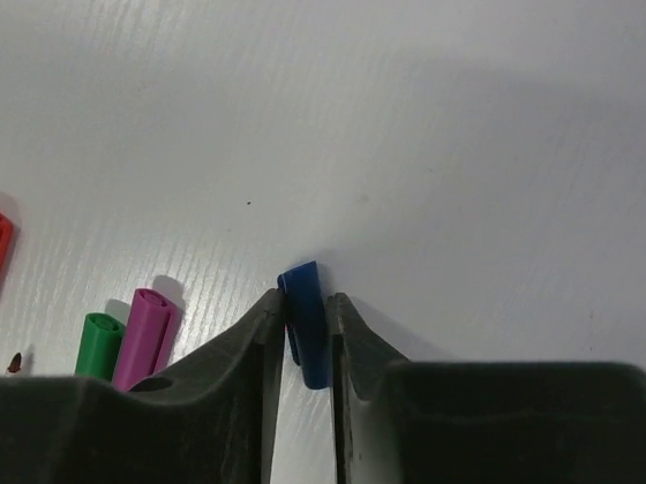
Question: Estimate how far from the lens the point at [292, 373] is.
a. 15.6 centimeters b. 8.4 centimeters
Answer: a

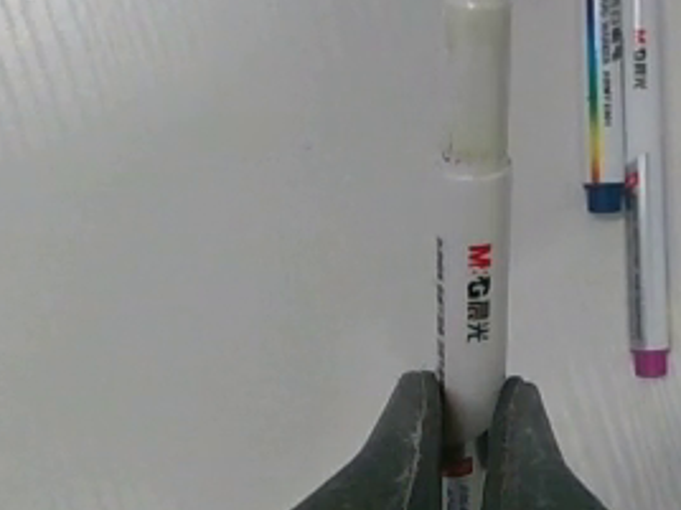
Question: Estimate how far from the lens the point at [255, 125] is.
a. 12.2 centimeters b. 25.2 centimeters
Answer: b

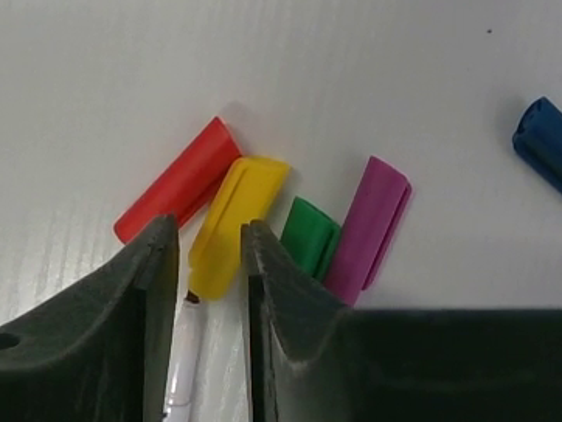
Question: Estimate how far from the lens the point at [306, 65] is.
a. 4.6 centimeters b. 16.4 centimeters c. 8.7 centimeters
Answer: b

